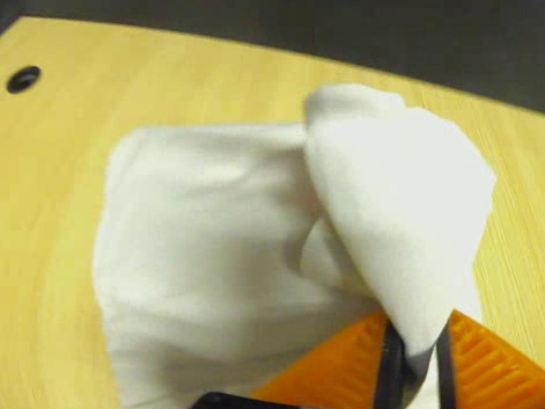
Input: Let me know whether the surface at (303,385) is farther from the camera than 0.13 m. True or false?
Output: False
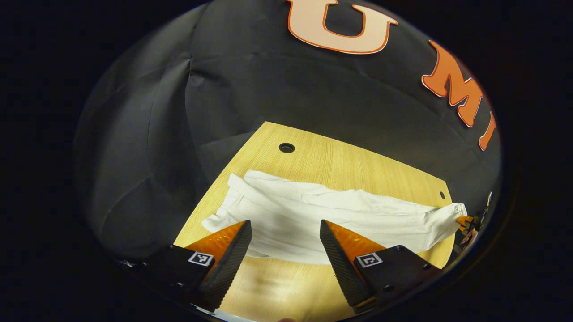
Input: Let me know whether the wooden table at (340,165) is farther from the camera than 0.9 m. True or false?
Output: False
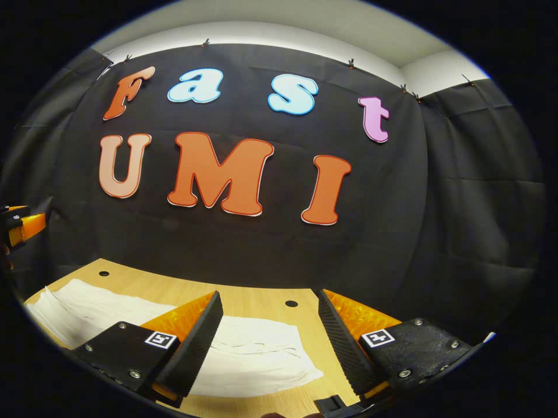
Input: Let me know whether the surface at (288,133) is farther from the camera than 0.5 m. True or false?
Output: True
